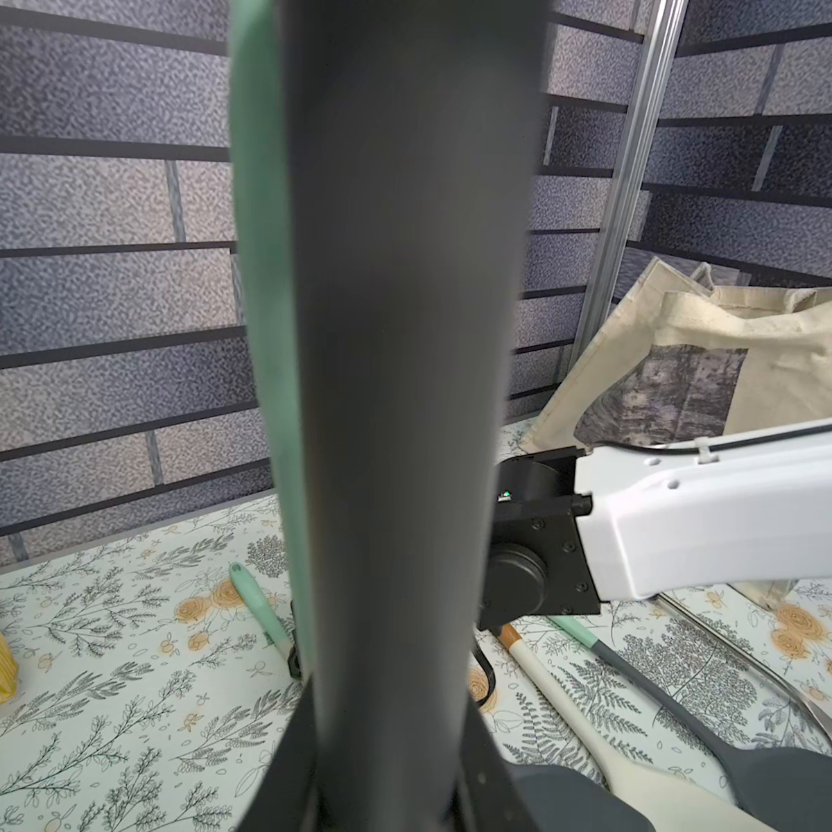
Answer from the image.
Input: Does the spatula at (797,790) appear on the left or right relative to the tool tip?
Output: right
Input: Left or right of the gripper: the mint-green handle at (243,579)?
Output: left
Input: The spatula at (797,790) — how far ahead of the fingertips along the approach axis? I need it in cm.
Output: 12.2
Input: In gripper-forward terms, how far away is the mint-green handle at (243,579) from the tips? I need it in cm.
Output: 29.9
